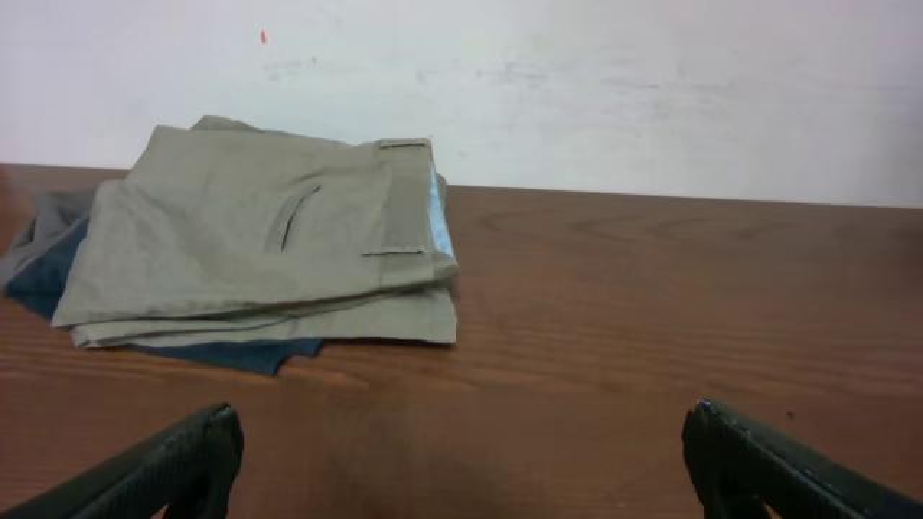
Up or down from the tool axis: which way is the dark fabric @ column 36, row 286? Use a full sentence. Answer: In the tool frame, pointing straight at the dark fabric @ column 36, row 286 requires the gripper to move down.
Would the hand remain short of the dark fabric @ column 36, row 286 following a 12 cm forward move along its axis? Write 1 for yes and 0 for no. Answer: 1
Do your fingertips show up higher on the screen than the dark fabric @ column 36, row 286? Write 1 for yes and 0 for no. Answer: 0.
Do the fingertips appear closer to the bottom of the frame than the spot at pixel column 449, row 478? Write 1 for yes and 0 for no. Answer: 0.
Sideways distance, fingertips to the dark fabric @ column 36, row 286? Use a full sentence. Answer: The left/right displacement of the dark fabric @ column 36, row 286 relative to the tool tip is 334 mm to the left.
